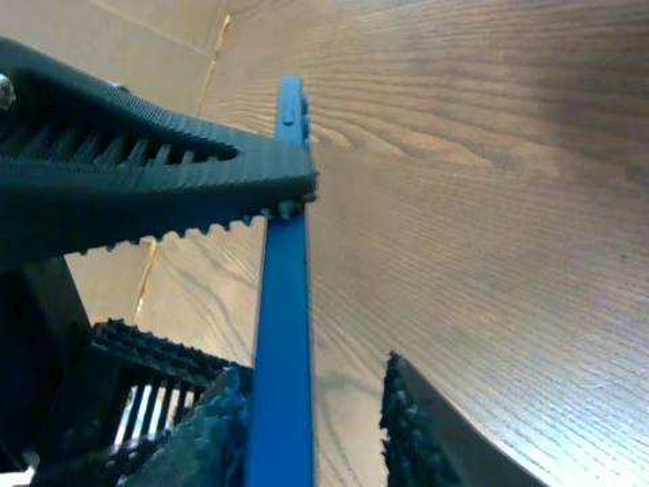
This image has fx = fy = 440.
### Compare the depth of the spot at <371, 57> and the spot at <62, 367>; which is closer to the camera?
the spot at <62, 367>

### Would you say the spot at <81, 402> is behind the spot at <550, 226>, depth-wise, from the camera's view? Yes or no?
no

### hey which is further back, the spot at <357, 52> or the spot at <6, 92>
the spot at <357, 52>

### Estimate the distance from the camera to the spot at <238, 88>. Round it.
28 inches

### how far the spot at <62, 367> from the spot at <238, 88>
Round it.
26 inches

